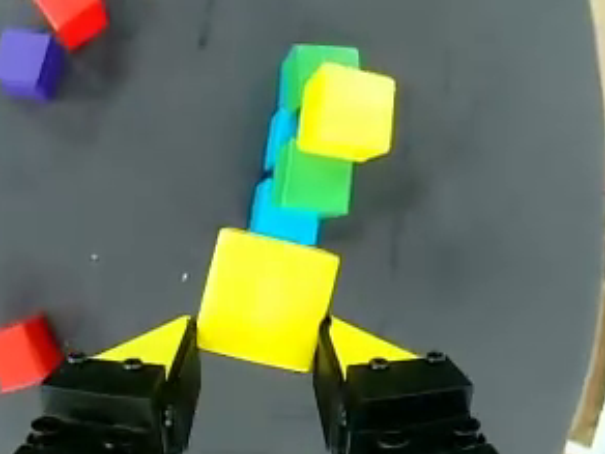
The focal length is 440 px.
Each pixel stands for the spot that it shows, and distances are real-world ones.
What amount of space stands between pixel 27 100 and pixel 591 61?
1.462 ft

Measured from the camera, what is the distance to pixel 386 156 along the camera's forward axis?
0.852ft

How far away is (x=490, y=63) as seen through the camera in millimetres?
284

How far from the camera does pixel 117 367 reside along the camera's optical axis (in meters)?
0.08

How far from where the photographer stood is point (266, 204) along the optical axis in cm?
21.2

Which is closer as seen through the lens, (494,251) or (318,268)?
(318,268)

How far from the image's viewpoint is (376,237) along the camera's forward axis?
25.7 cm

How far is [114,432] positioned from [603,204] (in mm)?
383

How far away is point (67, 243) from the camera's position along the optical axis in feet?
0.70

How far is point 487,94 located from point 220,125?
0.617ft

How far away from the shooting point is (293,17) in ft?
0.81

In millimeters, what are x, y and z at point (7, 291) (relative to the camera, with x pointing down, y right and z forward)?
(42, -161, 202)

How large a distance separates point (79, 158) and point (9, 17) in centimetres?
10.6

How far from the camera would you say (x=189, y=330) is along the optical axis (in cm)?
10.3

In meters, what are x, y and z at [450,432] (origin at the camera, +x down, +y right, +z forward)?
(0.040, 0.028, 0.074)

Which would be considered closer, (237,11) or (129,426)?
(129,426)

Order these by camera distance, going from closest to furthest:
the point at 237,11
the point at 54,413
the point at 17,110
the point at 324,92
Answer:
the point at 54,413, the point at 324,92, the point at 17,110, the point at 237,11

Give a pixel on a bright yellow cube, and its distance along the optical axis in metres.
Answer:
[266, 293], 0.110 metres
